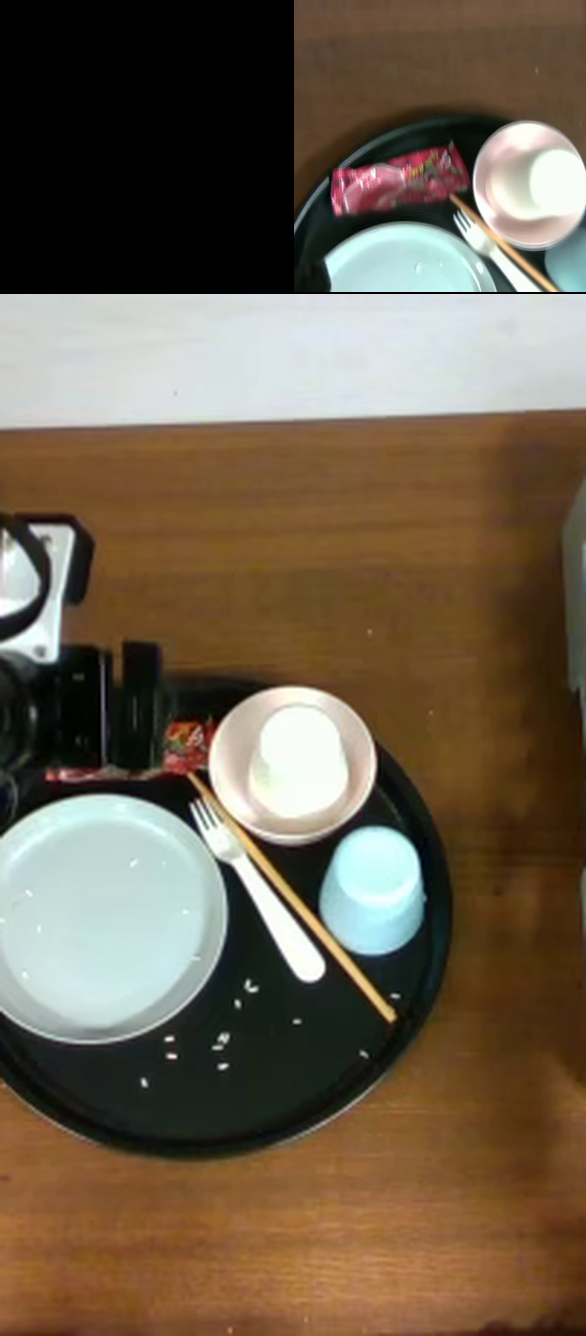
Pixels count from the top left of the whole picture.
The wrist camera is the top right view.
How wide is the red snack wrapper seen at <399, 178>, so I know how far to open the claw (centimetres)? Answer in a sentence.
The width across the red snack wrapper seen at <399, 178> works out to 4.8 cm.
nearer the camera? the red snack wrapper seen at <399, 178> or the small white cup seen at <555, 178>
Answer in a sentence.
Between the small white cup seen at <555, 178> and the red snack wrapper seen at <399, 178>, the nearer to the camera turns out to be the small white cup.
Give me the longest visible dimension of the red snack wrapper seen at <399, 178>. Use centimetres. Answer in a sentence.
The real-world length of the red snack wrapper seen at <399, 178> comes to approximately 13.0 cm.
